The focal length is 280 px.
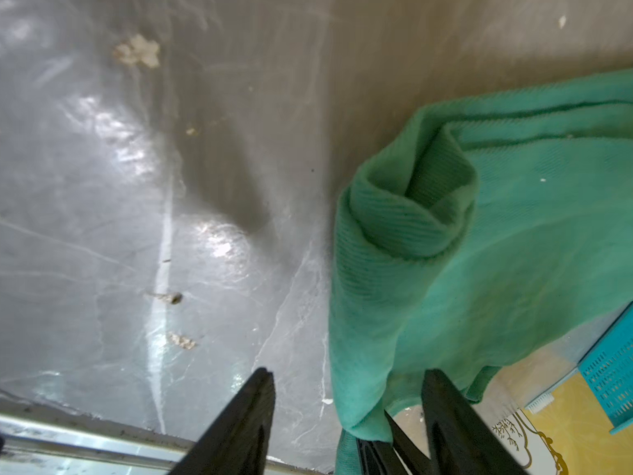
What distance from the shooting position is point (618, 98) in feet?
0.349

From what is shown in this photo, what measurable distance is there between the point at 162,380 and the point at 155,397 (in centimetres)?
1.4

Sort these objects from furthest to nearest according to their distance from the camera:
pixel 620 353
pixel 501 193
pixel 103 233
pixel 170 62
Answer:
pixel 620 353
pixel 501 193
pixel 103 233
pixel 170 62

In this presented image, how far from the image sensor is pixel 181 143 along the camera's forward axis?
0.084 metres

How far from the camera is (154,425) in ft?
0.552

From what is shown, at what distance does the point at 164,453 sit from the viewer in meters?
0.190

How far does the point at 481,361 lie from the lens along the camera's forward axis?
0.768ft

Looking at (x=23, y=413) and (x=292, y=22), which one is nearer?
(x=292, y=22)

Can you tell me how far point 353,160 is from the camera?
0.102m

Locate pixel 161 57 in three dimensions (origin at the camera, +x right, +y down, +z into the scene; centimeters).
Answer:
(-3.8, -4.2, 7.1)

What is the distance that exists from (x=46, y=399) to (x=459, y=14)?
8.35 inches

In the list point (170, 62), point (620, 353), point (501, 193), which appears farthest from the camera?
point (620, 353)

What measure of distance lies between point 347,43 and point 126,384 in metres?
0.164

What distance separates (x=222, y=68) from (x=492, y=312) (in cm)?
21.6

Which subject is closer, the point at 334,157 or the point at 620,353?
the point at 334,157

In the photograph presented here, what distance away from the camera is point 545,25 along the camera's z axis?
91mm

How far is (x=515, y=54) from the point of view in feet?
0.309

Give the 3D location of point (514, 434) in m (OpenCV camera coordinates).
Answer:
(0.498, 0.461, 0.653)

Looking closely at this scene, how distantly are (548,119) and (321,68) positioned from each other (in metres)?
0.094

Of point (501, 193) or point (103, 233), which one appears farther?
point (501, 193)

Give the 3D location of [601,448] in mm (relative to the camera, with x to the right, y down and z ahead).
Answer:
(649, 451, 574)

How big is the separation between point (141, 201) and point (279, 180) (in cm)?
4.3

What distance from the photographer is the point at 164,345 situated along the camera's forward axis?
132 mm
